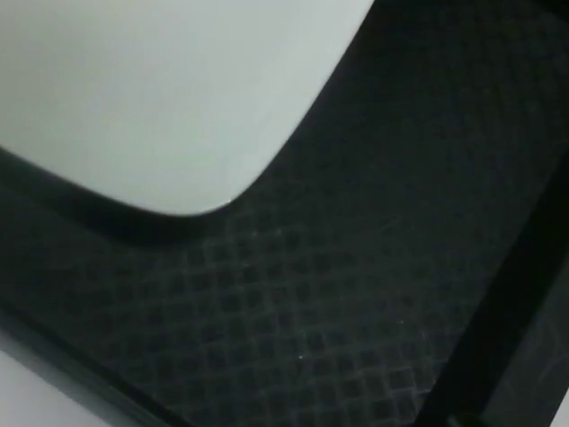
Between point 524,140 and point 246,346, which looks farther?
point 524,140

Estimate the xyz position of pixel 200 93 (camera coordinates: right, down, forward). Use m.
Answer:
(-0.035, -0.049, 0.338)

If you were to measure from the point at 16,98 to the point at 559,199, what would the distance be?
237mm

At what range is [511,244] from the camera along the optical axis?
0.367m

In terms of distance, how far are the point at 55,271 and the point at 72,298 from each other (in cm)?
1.3

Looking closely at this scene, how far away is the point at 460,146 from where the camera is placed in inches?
14.77

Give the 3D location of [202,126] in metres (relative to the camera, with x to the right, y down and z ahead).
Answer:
(-0.033, -0.035, 0.333)

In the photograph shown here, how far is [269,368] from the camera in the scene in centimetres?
32.4

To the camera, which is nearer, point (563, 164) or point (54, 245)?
point (54, 245)

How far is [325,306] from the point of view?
337 mm

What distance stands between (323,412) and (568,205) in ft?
0.465

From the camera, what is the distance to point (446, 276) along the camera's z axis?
0.355m

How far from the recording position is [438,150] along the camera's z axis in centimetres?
37.1

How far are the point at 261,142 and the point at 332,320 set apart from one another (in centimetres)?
7.9

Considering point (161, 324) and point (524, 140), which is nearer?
point (161, 324)

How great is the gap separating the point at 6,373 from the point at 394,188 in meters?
0.179

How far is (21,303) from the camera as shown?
308mm

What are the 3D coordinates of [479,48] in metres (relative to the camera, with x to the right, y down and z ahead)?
(0.091, -0.076, 0.392)

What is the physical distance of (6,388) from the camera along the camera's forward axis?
0.299m

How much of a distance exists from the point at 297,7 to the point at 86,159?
0.115 m

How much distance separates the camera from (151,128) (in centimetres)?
33.0
